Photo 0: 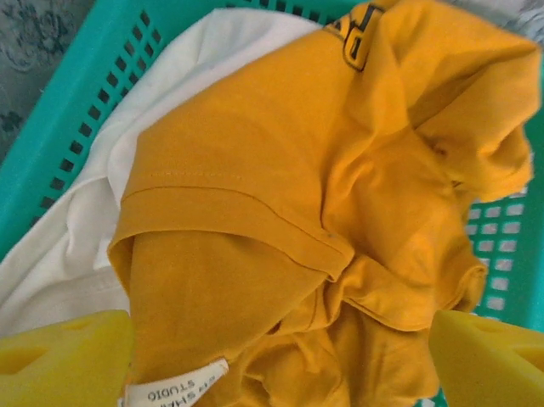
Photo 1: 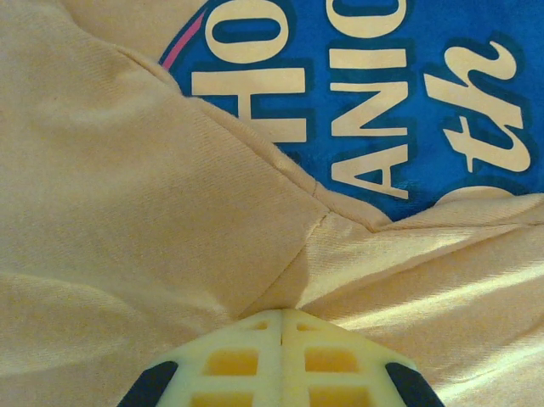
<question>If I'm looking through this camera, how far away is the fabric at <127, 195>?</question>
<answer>85 millimeters</answer>
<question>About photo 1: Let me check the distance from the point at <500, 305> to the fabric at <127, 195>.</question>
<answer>104 millimeters</answer>
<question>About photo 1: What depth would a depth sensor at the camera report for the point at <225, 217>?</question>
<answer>87 millimeters</answer>
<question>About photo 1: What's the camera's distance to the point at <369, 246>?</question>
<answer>83 millimeters</answer>
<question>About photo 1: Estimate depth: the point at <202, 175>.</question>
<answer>84 millimeters</answer>
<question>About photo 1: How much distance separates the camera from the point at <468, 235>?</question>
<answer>85 millimeters</answer>
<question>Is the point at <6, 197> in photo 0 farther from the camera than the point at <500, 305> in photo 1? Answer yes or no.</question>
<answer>yes</answer>
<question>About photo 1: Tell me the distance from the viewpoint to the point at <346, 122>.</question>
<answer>91 millimeters</answer>
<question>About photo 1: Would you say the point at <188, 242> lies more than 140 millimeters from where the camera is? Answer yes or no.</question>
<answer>no</answer>
